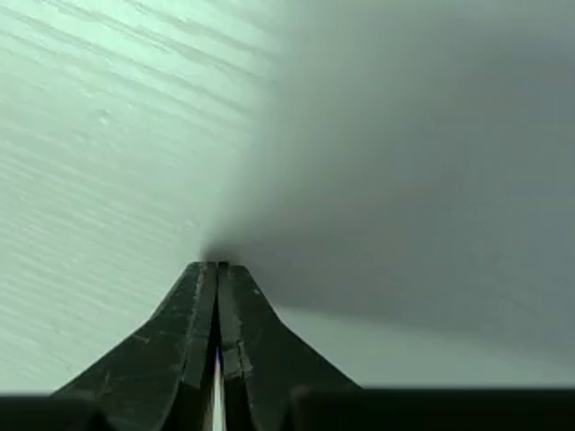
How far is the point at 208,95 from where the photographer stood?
129mm

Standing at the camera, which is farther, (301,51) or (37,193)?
(37,193)

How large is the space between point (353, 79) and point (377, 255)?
0.120 ft

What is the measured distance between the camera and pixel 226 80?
0.416ft

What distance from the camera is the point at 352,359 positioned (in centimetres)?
15.7

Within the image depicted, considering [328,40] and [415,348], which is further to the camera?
[415,348]

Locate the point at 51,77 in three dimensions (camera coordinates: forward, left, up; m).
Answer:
(0.132, 0.045, 0.026)

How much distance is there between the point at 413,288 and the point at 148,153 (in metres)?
0.058

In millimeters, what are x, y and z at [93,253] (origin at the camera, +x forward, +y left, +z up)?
(154, 42, -8)

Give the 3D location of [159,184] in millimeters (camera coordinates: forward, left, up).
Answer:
(141, 26, 6)

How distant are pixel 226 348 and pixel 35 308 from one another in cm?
8.4

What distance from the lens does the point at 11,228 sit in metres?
0.153

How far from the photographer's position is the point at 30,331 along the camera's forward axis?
17.0cm

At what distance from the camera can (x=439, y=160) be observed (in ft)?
0.424

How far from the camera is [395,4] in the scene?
0.115 m

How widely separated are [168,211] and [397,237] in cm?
4.5

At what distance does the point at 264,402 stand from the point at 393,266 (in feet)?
0.231

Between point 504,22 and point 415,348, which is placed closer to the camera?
point 504,22

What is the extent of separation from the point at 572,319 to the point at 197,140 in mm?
79

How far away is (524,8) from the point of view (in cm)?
11.3

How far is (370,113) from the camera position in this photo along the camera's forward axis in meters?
0.126
